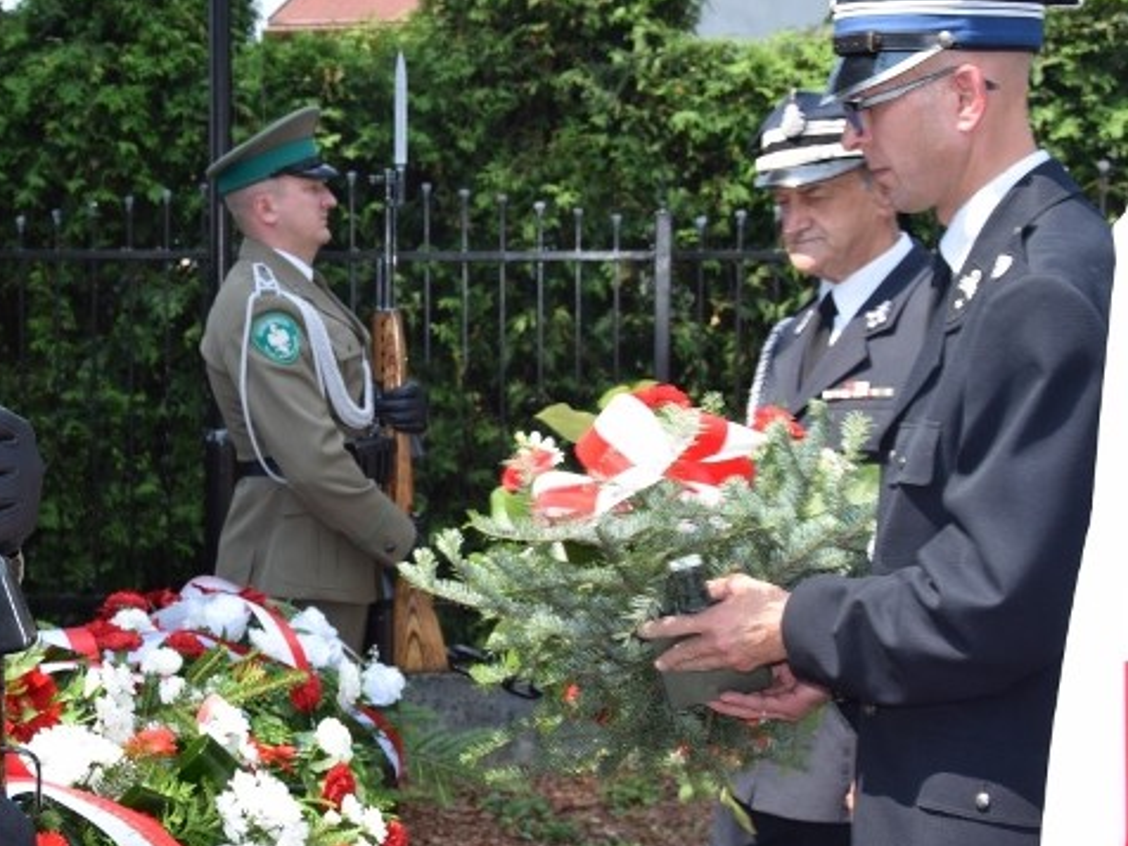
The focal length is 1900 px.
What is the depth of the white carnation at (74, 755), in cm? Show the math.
Opposite edges: (26, 747), (122, 748)
Physical size ≈ 16.5 cm
Size in pixels = √((122 - 26)² + (748 - 747)²) = 96 px
Depth = focal length × physical size / size in pixels = 1900 × 16.5 / 96 = 326.6 cm
